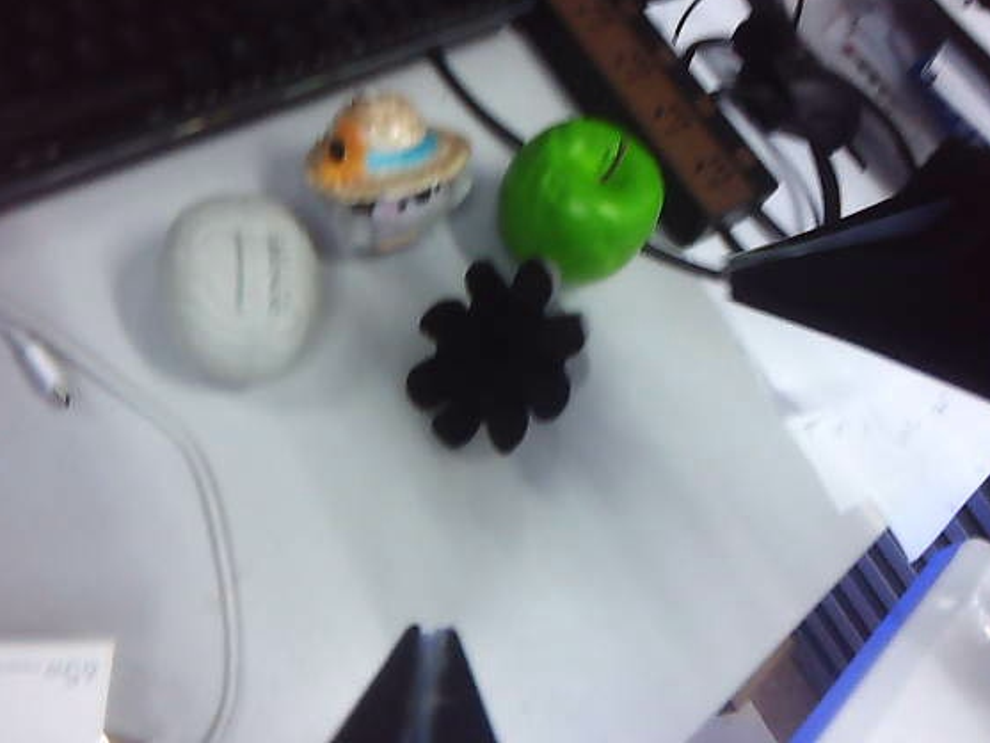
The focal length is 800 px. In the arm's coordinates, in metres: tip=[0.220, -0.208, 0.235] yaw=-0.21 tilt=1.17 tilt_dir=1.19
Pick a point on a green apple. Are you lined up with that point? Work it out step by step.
Green apple: pixel (583, 187)
Where the gripper would land, going straight down: below the picture
Gap right in the picture ≈ 0.104 m
Gap up in the picture ≈ 0.246 m
Picture right, in the arm's axes = (cos(yaw), sin(yaw)) = (cos(-0.21), sin(-0.21)) = (0.978, -0.208)
Picture up, in the arm's axes = (-sin(yaw), cos(yaw)) = (0.208, 0.978)
Move = gap right · picture right + gap up · picture up = 0.104 · (0.978, -0.208) + 0.246 · (0.208, 0.978) = (0.153, 0.219) m
New position = tip + move = (0.220, -0.208) + (0.153, 0.219) = (0.373, 0.011) m
Length of the move = √(0.153² + 0.219²) = 0.267 m
Lined up (within 0.02 m)? 0.267 ≥ 0.02, so no
